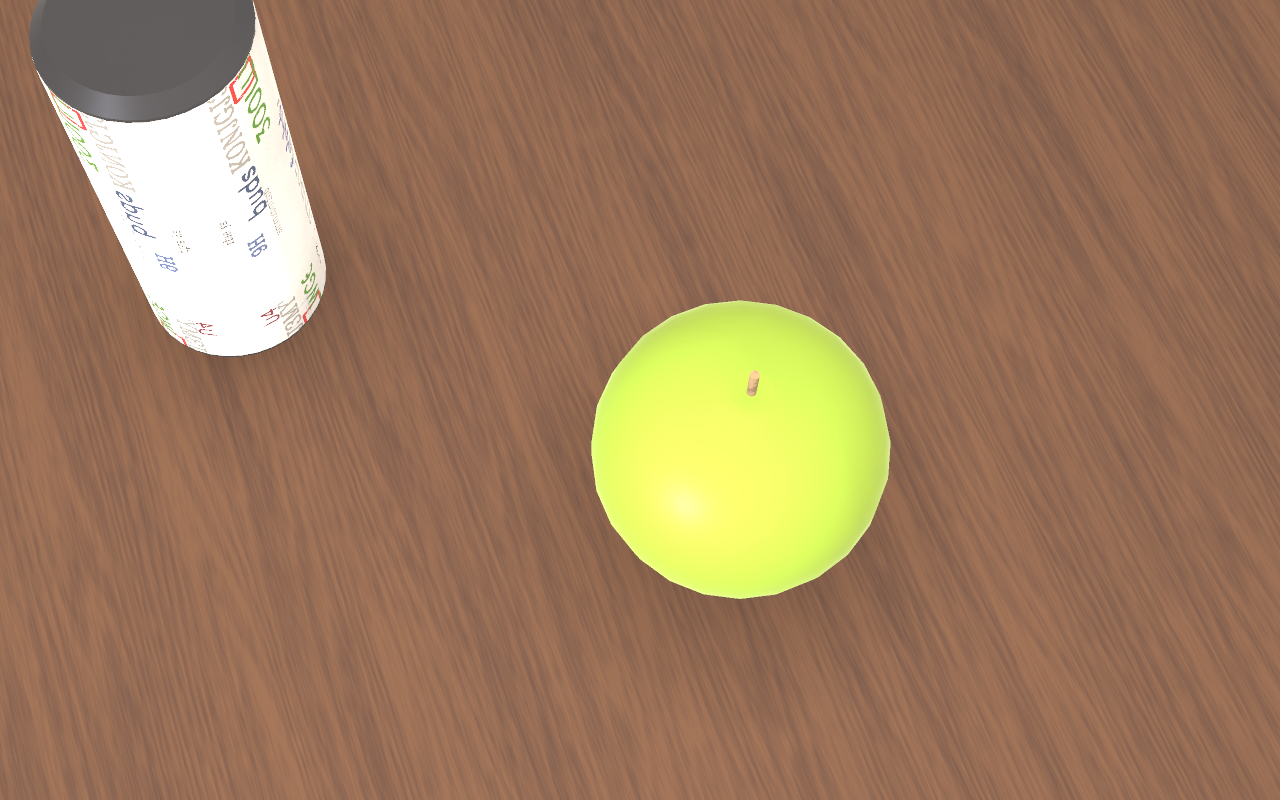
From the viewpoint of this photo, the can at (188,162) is 431 mm away.
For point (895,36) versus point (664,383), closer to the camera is point (664,383).
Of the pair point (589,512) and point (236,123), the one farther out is point (589,512).
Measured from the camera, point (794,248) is 551 mm away.
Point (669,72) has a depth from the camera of 577 mm.
